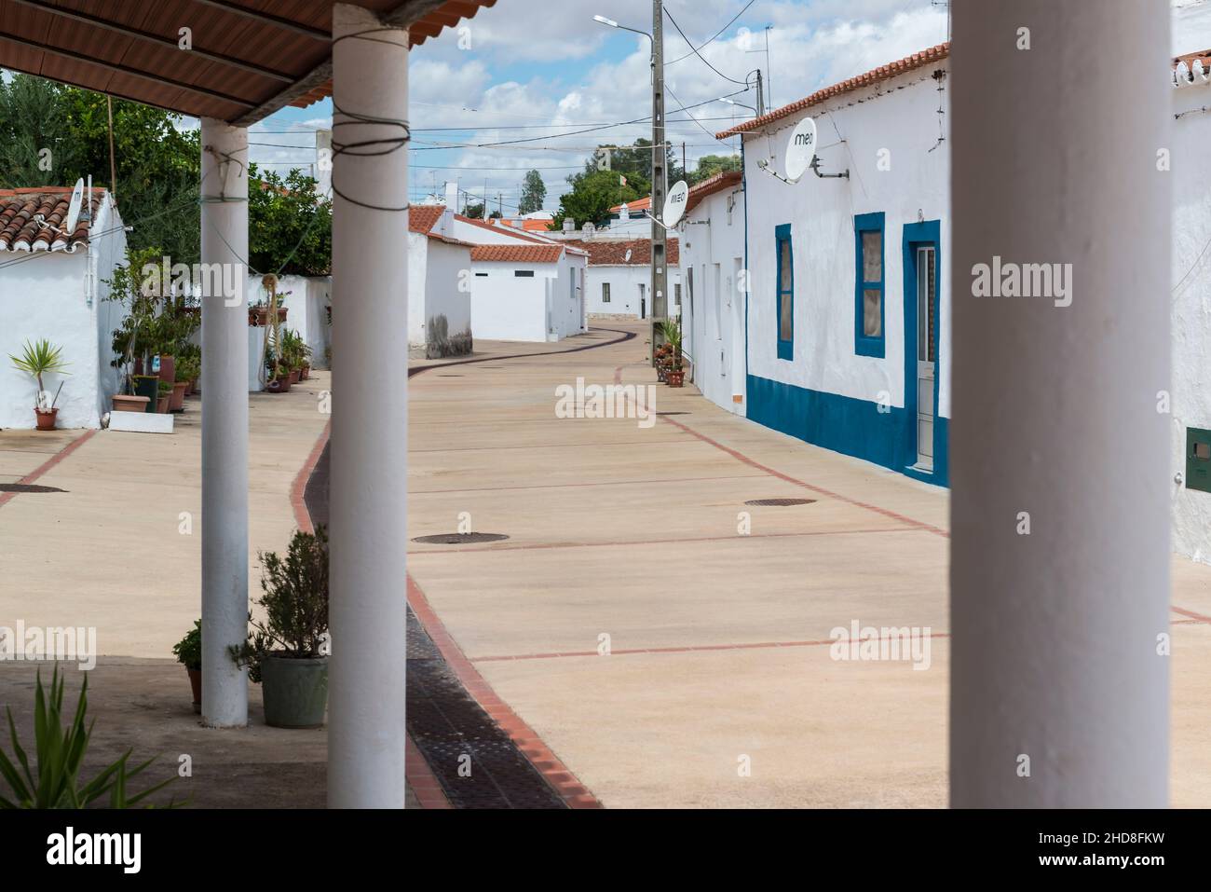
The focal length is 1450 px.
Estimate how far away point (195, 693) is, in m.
7.66
